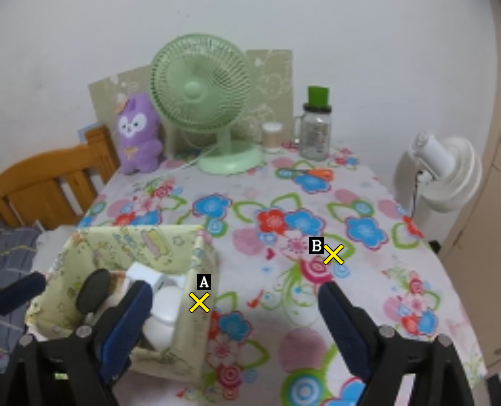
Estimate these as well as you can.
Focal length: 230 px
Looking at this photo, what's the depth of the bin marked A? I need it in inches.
Roughly 7.9 in.
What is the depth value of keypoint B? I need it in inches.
The depth is 12.9 in.
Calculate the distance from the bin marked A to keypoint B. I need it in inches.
I'd say 8.6 in.
